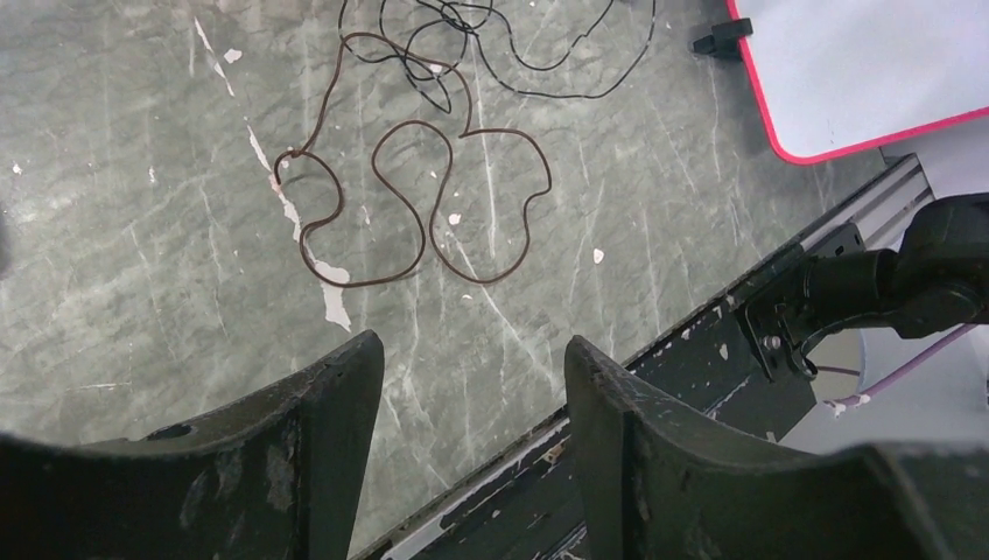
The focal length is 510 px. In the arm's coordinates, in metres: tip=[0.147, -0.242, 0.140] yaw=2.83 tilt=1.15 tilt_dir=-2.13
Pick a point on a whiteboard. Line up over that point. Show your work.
Whiteboard: at (870, 67)
Where the gripper would land: (360, 359)
Error right in the picture ≈ 0.343 m
Error up in the picture ≈ 0.225 m
Picture right, in the arm's axes = (cos(yaw), sin(yaw)) = (cos(2.83), sin(2.83)) = (-0.952, 0.307)
Picture up, in the arm's axes = (-sin(yaw), cos(yaw)) = (-0.307, -0.952)
Move = error right × picture right + error up × picture up = 0.343 × (-0.952, 0.307) + 0.225 × (-0.307, -0.952) = (-0.396, -0.109) m
Goal = tip + move = (0.147, -0.242) + (-0.396, -0.109) = (-0.249, -0.351) m
Length of the move = √((-0.396)² + (-0.109)²) = 0.411 m
Already lined up (within 0.02 m)? 0.411 ≥ 0.02, so no
